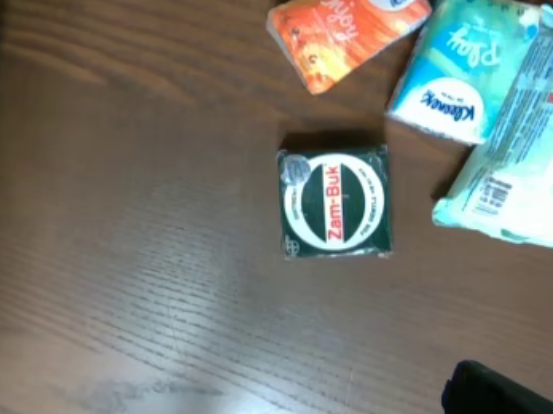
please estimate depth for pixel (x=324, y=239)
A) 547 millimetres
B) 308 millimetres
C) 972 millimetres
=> B) 308 millimetres
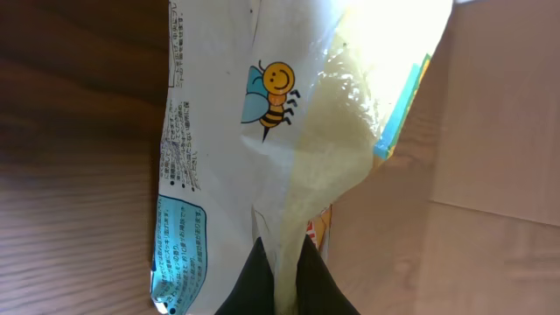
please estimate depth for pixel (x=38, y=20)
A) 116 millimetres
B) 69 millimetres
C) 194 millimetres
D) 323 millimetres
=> A) 116 millimetres
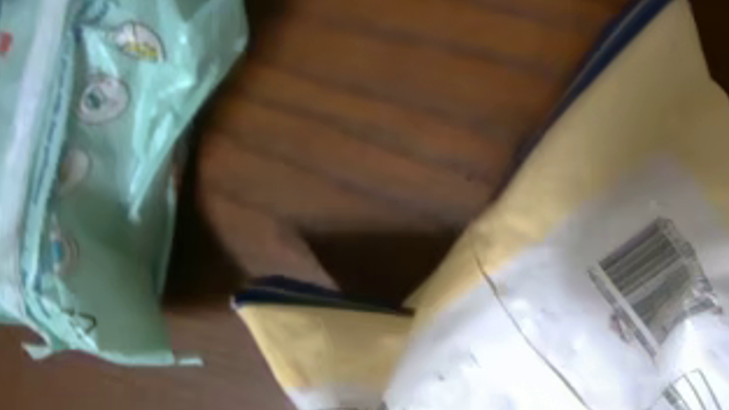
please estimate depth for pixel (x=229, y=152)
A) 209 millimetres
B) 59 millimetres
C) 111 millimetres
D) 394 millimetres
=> A) 209 millimetres
